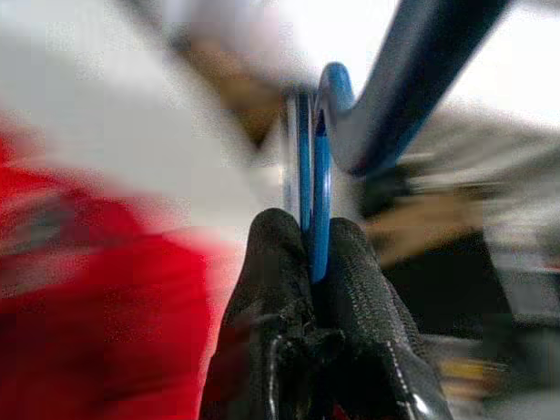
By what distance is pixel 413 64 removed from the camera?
0.046 meters

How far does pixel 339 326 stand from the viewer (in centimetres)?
6.1

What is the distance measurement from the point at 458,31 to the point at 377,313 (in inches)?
1.67

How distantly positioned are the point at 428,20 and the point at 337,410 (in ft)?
0.189

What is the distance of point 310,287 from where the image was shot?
7.0 centimetres

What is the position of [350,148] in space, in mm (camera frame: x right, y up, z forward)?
(11, 10, 60)

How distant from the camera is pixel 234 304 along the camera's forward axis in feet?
0.213

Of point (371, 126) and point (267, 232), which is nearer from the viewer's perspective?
point (371, 126)

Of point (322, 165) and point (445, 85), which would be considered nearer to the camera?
point (445, 85)

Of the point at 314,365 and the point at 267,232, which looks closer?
the point at 314,365

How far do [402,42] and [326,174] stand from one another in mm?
29

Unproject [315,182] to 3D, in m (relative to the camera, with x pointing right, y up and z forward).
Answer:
(0.007, 0.005, 0.071)

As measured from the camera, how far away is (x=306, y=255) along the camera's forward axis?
74 millimetres

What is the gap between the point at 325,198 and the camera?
0.233 ft

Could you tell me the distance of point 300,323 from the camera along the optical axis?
59mm

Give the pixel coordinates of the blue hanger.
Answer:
(318, 166)

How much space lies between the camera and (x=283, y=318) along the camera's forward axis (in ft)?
0.189
